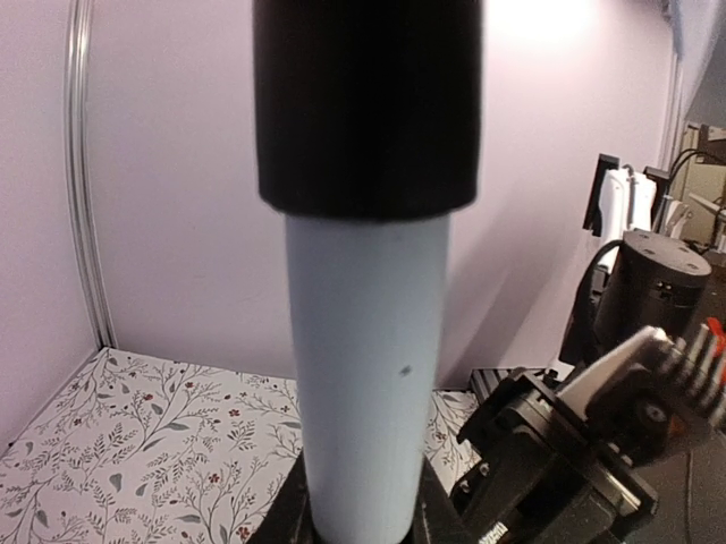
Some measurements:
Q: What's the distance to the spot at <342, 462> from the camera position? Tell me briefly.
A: Maybe 54 millimeters.
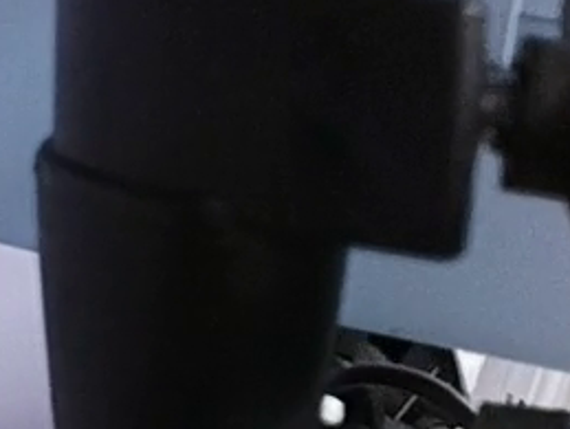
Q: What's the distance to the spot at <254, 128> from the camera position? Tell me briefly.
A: Maybe 45 millimeters.
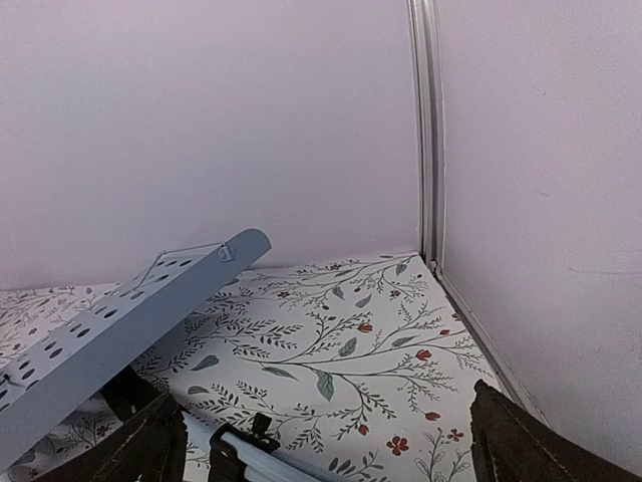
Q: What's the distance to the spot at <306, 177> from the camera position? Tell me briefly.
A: Maybe 486 millimeters.
